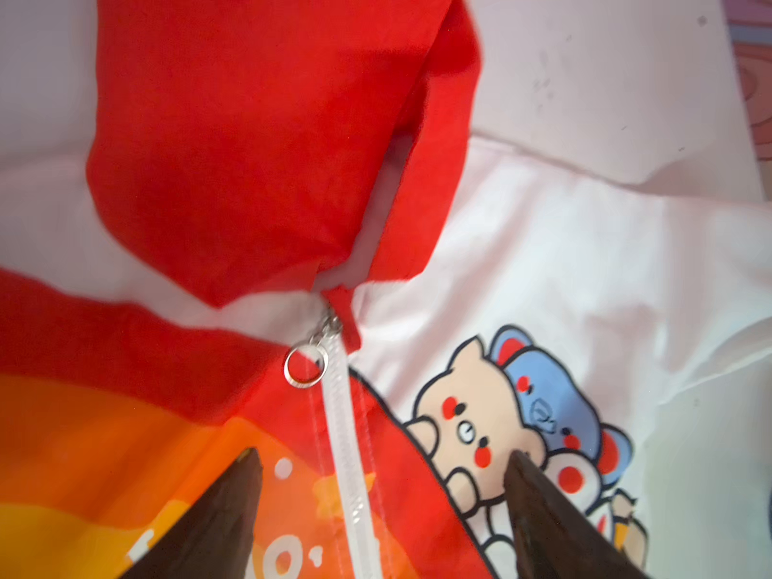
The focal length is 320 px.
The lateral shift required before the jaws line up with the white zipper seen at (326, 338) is 2.5 centimetres left.
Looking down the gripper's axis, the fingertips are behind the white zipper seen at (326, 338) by 7.1 centimetres.
